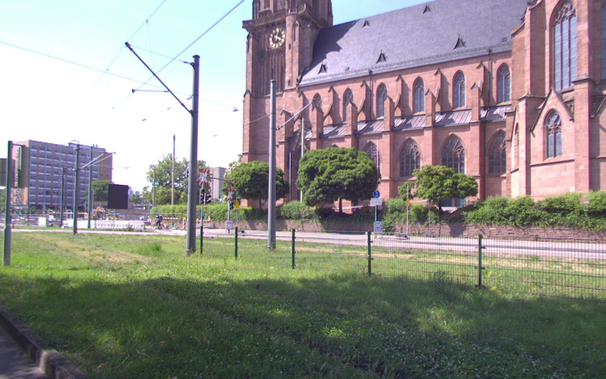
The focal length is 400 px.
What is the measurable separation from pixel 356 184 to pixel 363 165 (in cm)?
181

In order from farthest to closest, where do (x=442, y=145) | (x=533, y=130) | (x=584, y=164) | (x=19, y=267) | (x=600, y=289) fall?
(x=442, y=145) > (x=533, y=130) > (x=584, y=164) > (x=19, y=267) > (x=600, y=289)

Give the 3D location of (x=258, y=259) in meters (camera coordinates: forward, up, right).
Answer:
(13.48, -2.31, -1.48)

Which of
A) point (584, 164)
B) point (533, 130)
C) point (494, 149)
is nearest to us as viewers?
point (584, 164)

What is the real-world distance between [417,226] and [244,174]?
19765mm

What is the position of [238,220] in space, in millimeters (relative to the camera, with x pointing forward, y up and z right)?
(47188, -3547, -7493)

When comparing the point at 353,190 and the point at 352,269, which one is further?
the point at 353,190

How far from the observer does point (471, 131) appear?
41973 mm

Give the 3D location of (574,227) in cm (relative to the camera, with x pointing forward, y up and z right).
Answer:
(2413, -231, 1721)

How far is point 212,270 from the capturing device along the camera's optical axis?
34.5 ft

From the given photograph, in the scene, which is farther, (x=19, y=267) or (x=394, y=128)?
(x=394, y=128)

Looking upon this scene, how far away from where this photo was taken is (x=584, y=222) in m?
23.7

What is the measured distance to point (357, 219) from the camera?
117 ft

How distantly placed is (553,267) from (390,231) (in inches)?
842

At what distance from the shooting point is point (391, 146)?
1880 inches

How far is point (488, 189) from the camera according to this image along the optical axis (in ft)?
137

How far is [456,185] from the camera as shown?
3004 centimetres

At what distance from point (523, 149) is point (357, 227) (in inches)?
615

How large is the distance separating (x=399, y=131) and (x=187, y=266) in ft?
129

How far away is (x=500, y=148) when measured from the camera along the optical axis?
41.6 metres

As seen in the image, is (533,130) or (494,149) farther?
(494,149)

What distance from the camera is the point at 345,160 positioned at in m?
36.7

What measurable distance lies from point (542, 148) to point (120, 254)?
3164cm
